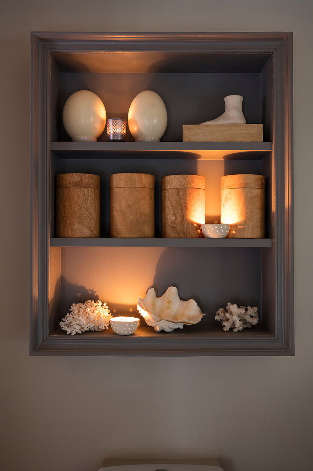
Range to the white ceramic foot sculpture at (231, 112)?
57 inches
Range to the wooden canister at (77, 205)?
56 inches
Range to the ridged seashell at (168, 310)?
59 inches
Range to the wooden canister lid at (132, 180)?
56 inches
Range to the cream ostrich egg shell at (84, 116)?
56 inches
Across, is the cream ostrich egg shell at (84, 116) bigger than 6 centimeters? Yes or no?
Yes
